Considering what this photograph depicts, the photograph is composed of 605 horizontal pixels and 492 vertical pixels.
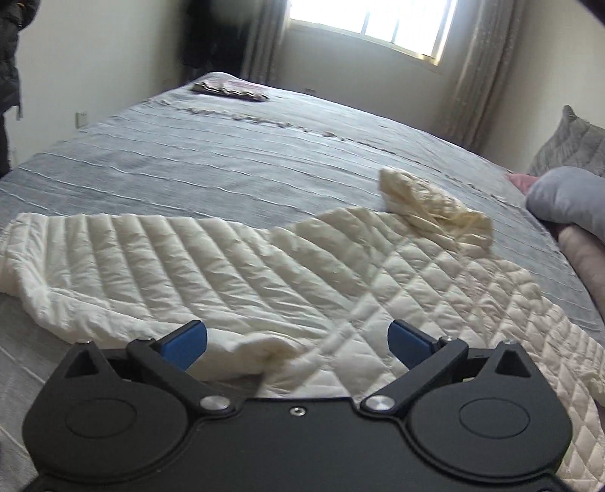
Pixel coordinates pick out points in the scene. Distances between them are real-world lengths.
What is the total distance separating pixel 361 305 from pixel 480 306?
189 millimetres

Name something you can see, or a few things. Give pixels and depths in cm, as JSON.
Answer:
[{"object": "cream quilted jacket", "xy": [235, 265], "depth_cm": 28.6}, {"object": "grey striped bed", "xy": [189, 151], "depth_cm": 50.9}, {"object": "folded cloth", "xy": [231, 90], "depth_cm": 97.3}]

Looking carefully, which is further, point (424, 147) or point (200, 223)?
point (424, 147)

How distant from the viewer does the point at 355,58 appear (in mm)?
1905

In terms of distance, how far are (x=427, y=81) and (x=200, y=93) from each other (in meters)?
2.017

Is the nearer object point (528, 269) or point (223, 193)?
point (223, 193)

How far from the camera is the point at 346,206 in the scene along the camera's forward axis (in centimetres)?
47.1

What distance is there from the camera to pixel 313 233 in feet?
1.102

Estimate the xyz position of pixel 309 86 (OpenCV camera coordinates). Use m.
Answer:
(0.109, -1.462, 2.104)

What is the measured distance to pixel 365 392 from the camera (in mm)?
207

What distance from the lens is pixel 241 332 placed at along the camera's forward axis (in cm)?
22.6

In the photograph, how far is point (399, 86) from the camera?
1990mm

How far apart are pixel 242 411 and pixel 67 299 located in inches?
9.61

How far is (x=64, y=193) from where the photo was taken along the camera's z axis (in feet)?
1.088

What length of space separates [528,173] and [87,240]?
2.155 meters

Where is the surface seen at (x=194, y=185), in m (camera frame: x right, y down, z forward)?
(-0.161, -0.112, 0.416)

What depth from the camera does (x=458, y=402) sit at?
54 millimetres

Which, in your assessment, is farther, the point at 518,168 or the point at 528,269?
the point at 518,168
